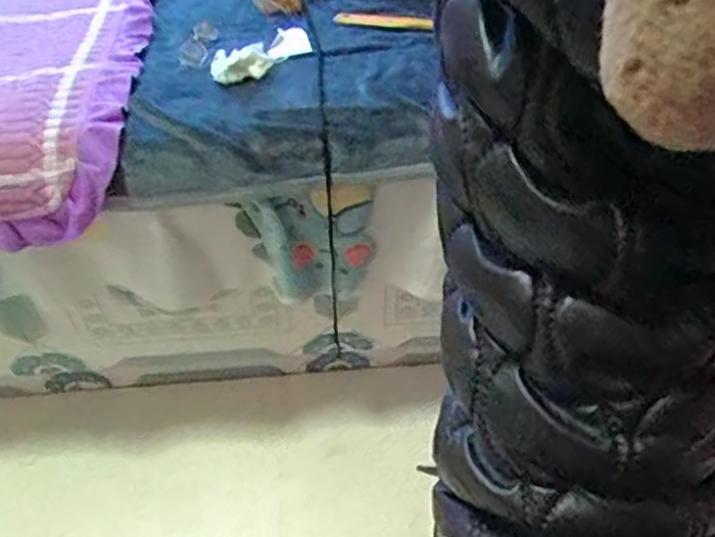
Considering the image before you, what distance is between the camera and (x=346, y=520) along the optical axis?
103.1 centimetres

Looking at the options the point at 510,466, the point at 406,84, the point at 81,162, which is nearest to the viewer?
the point at 510,466

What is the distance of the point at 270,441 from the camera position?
1.10 metres

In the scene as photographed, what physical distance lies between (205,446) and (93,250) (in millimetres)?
430

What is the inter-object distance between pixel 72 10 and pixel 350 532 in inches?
32.25

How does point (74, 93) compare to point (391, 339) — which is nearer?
point (74, 93)

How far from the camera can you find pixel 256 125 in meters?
0.76

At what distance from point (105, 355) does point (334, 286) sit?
384 mm

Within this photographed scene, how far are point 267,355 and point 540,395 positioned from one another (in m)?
0.88

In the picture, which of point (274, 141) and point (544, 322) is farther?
point (274, 141)

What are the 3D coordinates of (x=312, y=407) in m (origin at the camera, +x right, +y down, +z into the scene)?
(-0.073, 0.228, 1.150)

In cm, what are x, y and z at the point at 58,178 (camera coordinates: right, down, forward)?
(-30.6, -9.2, 71.3)

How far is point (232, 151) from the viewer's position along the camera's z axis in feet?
2.43

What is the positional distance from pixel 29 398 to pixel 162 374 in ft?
0.82

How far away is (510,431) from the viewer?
0.24m

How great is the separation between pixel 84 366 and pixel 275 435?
0.31 meters

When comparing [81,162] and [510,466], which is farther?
[81,162]

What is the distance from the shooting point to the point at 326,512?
3.418 ft

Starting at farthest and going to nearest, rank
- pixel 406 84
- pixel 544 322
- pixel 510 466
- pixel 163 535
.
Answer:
1. pixel 163 535
2. pixel 406 84
3. pixel 510 466
4. pixel 544 322

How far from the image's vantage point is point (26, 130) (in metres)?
0.72

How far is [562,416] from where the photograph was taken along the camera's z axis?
0.22 metres

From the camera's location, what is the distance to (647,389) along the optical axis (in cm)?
21.3

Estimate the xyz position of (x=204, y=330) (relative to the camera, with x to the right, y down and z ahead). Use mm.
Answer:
(-222, 90, 1012)
